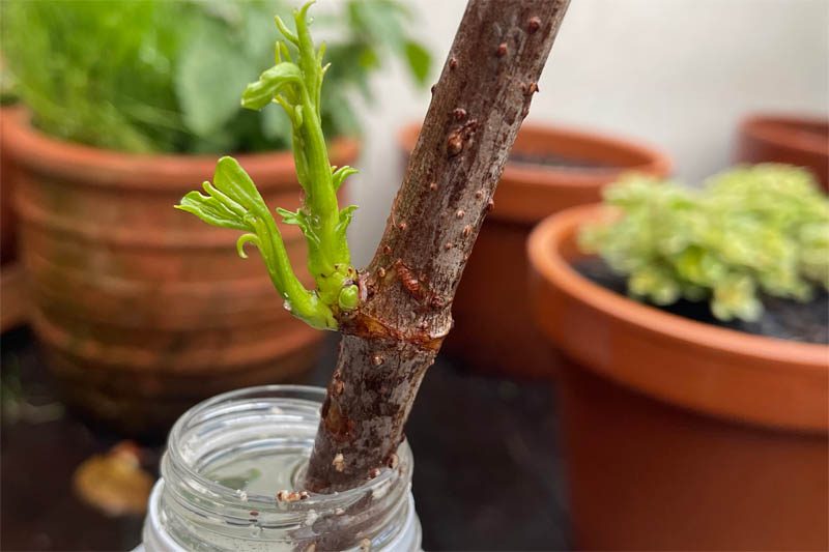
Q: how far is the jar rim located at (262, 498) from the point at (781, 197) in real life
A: 245 millimeters
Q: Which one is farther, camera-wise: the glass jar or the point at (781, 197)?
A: the point at (781, 197)
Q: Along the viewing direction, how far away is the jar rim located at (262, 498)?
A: 263 millimeters
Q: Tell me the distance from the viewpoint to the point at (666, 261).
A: 386 millimeters
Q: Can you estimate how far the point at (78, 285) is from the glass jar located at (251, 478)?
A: 162 millimeters
